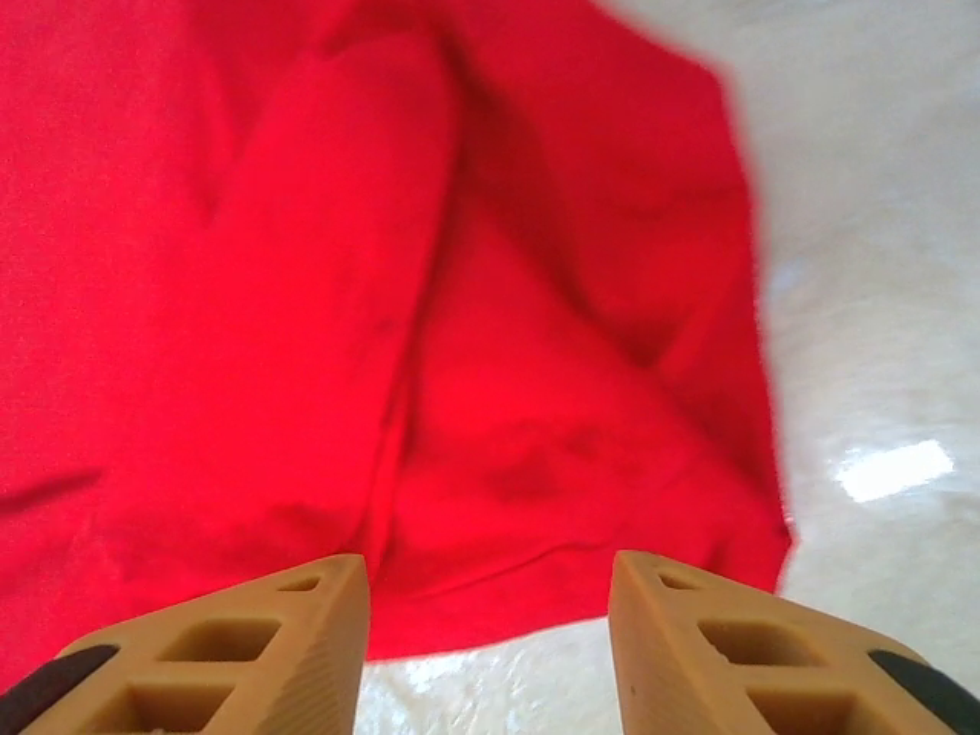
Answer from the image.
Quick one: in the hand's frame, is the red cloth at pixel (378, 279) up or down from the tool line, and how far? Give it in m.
0.018m up
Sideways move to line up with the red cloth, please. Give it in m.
0.032m left
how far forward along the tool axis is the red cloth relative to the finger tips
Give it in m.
0.092m
